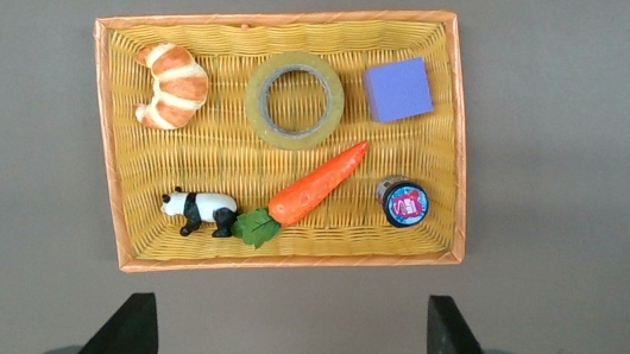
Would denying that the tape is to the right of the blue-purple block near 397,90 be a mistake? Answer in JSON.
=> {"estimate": "no"}
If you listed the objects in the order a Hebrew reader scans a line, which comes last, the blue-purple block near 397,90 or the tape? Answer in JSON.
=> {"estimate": "the tape"}
